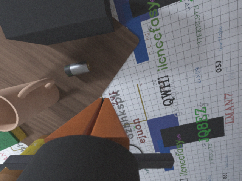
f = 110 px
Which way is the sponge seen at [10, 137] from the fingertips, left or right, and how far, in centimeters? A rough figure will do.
Left 27 cm
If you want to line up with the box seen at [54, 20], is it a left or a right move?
Left
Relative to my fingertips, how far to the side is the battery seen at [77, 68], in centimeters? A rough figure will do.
Left 7 cm
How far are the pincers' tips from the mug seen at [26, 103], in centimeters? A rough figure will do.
15 cm
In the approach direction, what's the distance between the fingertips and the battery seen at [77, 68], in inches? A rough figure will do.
4 in
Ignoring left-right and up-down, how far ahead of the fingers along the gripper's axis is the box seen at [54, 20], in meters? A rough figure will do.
0.06 m
